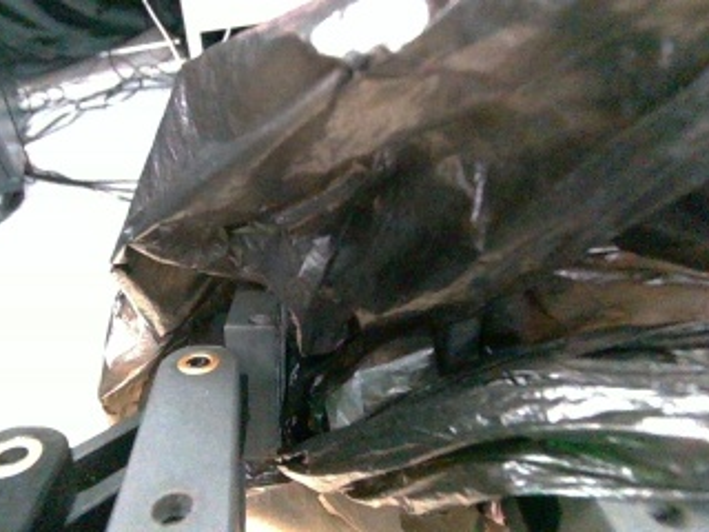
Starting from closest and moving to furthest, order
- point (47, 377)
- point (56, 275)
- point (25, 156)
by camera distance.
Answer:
point (47, 377)
point (56, 275)
point (25, 156)

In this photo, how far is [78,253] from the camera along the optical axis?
4.005 feet

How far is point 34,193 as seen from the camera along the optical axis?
1.369m

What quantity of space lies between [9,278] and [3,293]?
5.4cm

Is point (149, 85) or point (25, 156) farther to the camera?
point (149, 85)

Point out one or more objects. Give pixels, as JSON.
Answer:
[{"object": "bag", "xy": [461, 222]}]

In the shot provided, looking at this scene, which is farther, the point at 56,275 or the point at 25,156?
the point at 25,156

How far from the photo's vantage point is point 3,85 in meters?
1.381

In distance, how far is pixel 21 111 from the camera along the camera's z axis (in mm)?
1570

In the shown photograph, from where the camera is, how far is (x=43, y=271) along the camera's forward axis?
1.170 m

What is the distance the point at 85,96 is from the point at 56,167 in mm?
458

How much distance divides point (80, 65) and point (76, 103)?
0.581 ft

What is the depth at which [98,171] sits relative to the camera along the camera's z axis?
146.4 centimetres

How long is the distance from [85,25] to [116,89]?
0.239 meters

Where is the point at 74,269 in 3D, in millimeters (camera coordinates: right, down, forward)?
(-732, 9, 1184)

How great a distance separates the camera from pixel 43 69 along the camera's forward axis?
169.8cm

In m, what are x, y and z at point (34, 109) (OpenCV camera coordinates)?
(-1.190, -0.582, 1.663)

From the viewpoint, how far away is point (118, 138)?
158.8 cm
